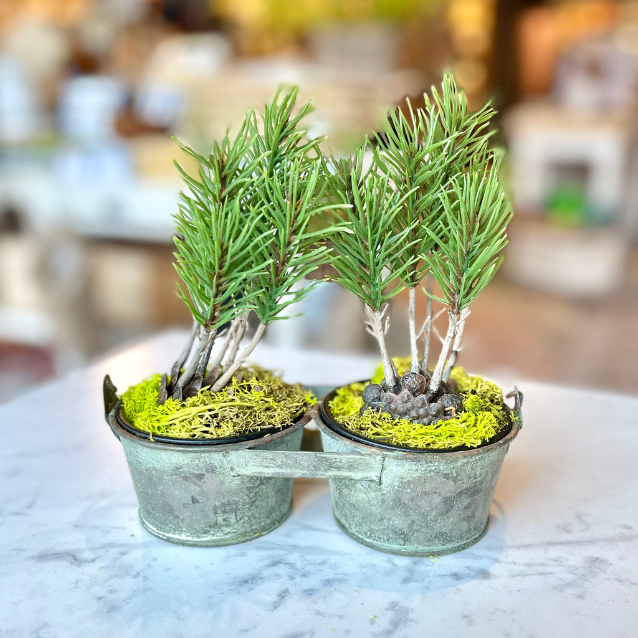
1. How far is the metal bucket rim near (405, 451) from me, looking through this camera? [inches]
21.6
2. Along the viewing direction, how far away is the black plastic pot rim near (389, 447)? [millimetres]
552
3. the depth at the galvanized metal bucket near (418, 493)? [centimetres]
56.1
